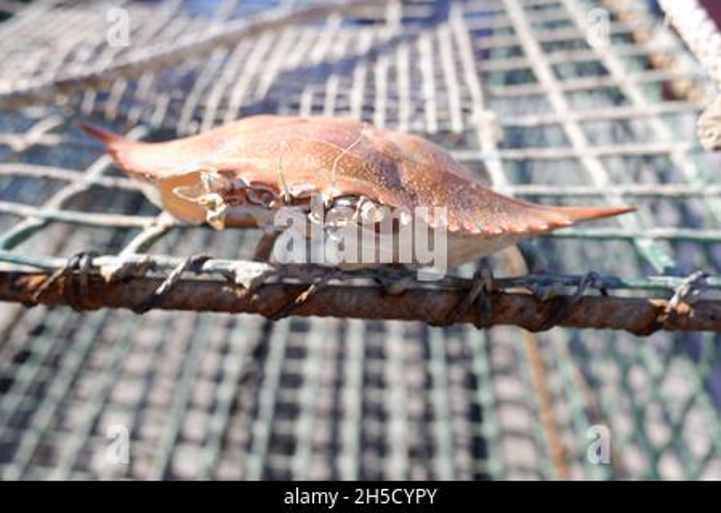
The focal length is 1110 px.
the orange crab shell @ (338, 173) camera distance: 258 millimeters
the orange crab shell @ (338, 173) maximum length: 135 millimeters
